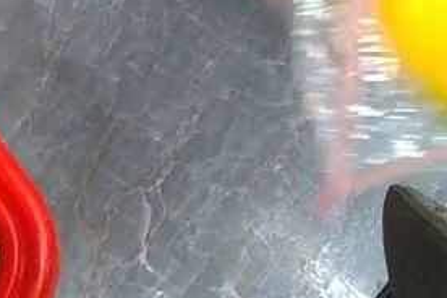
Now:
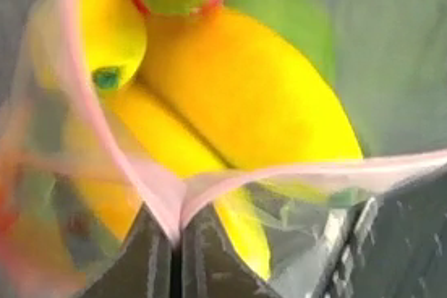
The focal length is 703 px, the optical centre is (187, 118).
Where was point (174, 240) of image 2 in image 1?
on the gripper
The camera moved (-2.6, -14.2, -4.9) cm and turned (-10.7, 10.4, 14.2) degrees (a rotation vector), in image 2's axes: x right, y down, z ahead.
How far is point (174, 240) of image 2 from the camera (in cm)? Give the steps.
Same point in image 1: it moves with the camera, so can't triangulate
Estimated depth ~ 11.2 cm
